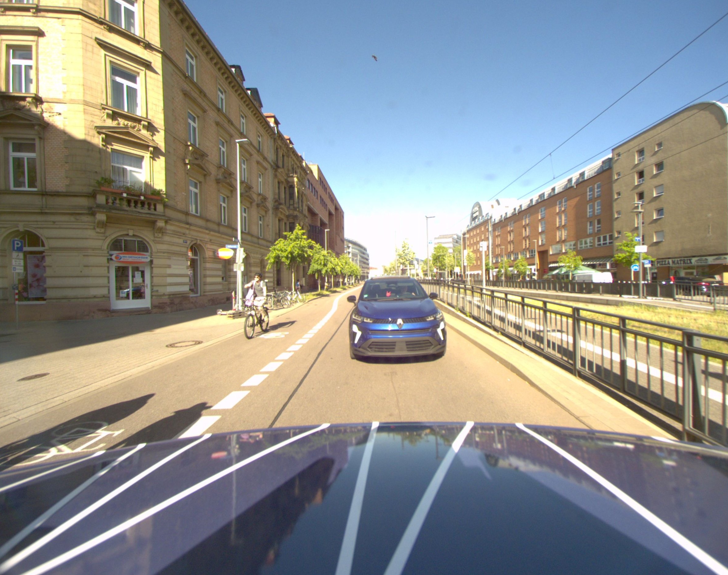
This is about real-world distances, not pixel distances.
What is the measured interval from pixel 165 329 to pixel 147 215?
5710 mm

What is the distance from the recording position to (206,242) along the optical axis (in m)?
17.2

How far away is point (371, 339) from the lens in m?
4.55

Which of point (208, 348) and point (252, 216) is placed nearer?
point (208, 348)

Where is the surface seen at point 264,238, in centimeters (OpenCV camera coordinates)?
(-890, -447, 2569)

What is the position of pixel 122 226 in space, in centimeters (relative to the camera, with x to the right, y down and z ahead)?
(-1067, -273, 1287)

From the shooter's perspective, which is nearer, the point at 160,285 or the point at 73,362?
the point at 73,362

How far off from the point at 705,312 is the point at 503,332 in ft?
33.5

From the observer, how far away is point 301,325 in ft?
35.7

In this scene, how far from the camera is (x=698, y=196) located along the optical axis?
27.5 m

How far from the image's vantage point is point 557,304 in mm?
14810

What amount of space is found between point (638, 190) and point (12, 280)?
2195 inches

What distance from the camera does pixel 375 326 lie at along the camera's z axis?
463 centimetres

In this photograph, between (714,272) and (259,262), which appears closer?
(259,262)

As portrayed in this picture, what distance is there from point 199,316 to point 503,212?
8268 centimetres

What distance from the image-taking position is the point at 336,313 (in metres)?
14.2

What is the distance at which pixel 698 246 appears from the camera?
27.6 m

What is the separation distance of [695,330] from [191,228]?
20.8 meters

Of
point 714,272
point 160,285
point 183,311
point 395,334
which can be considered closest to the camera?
point 395,334

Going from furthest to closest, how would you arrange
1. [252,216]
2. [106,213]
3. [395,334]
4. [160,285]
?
[252,216] → [160,285] → [106,213] → [395,334]

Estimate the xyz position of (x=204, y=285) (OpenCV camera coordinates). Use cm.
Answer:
(-948, -10, 1722)

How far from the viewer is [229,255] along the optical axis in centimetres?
1777

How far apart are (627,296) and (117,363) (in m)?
21.7
